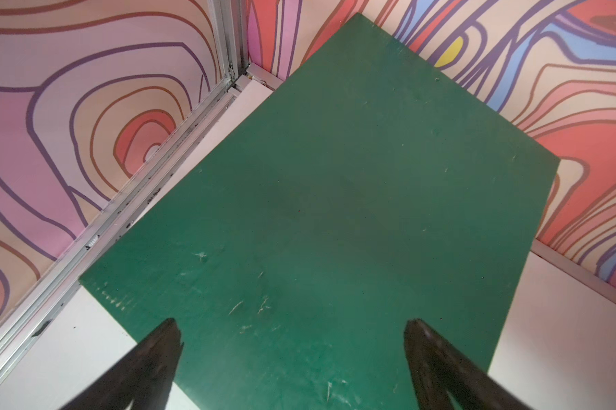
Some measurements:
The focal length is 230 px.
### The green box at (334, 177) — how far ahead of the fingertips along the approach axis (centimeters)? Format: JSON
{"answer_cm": 11.5}

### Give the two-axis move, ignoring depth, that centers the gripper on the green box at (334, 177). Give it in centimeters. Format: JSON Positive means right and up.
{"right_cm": 3.6, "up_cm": 1.9}

